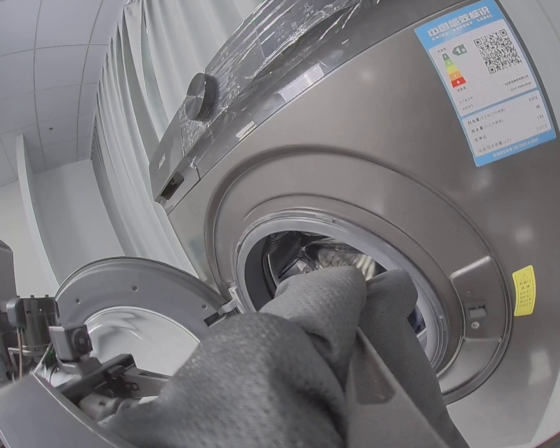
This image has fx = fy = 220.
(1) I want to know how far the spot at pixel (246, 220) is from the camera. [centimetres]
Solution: I'd say 30.5 centimetres.
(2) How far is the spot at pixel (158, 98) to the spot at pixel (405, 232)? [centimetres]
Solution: About 168.0 centimetres, straight-line.
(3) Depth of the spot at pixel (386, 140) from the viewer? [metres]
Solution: It's about 0.143 metres away.
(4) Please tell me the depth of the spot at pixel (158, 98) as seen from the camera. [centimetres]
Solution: Estimated at 127.2 centimetres.
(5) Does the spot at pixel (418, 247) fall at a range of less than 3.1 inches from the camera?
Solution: no
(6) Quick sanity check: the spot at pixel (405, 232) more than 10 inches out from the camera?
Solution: no
